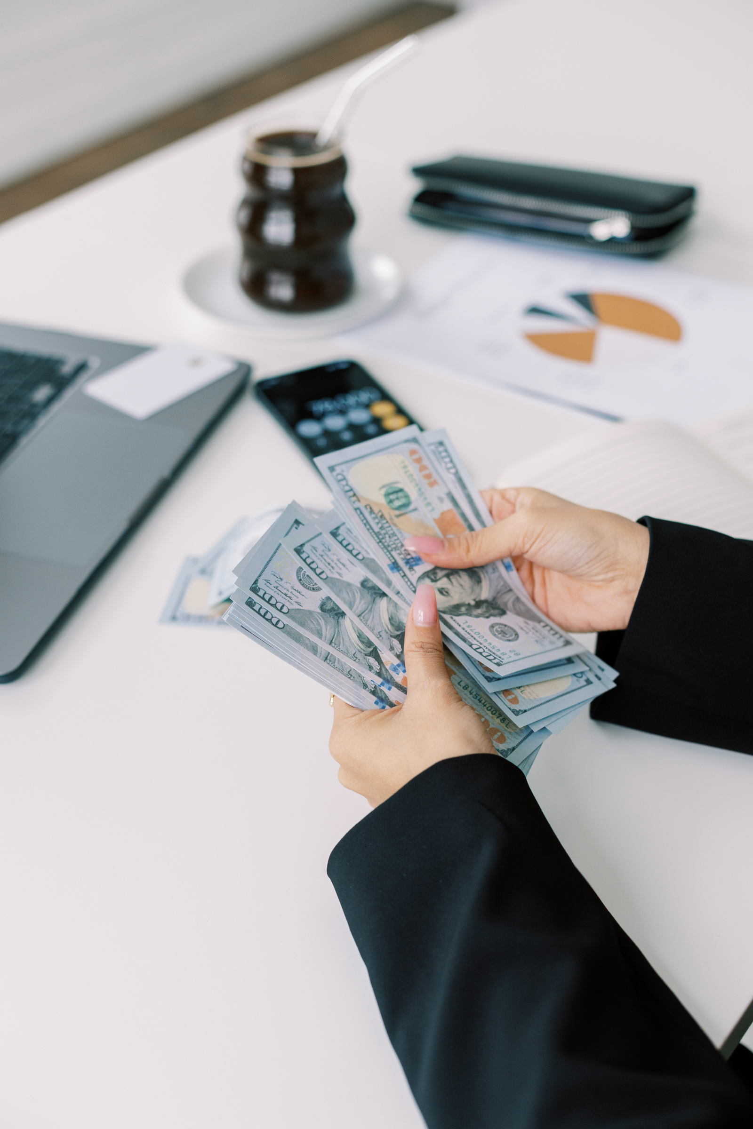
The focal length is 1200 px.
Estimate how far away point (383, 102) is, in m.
1.11
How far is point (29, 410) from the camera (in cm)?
70.9
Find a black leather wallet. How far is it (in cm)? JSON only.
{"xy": [555, 204], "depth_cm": 86.6}
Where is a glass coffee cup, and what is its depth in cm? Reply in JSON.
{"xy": [296, 223], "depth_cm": 75.7}
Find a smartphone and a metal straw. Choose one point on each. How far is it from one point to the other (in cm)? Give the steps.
Smartphone: pixel (331, 407), depth ~ 72.2 cm
Metal straw: pixel (360, 85), depth ~ 76.0 cm
Difference in the image plane ~ 20.9 cm
Depth difference = 76.0 - 72.2 = 3.8 cm
Total distance = sqrt(difference in the image plane**2 + depth difference**2) = sqrt(20.9**2 + 3.8**2) = 21.2 cm
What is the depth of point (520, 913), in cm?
47.8
